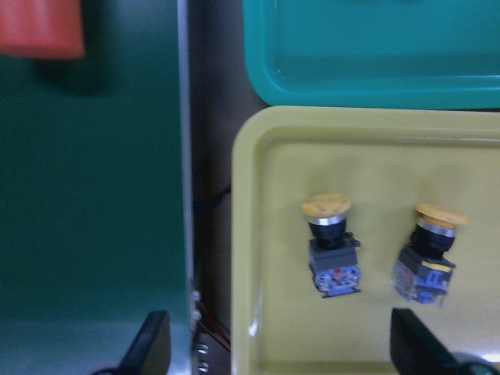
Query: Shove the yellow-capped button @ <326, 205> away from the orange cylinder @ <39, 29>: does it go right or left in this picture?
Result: right
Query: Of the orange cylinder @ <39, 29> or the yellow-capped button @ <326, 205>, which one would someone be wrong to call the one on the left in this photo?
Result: the yellow-capped button
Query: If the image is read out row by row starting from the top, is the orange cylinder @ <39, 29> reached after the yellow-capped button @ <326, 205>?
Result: no
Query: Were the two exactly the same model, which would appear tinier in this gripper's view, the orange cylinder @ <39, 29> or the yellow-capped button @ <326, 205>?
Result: the yellow-capped button
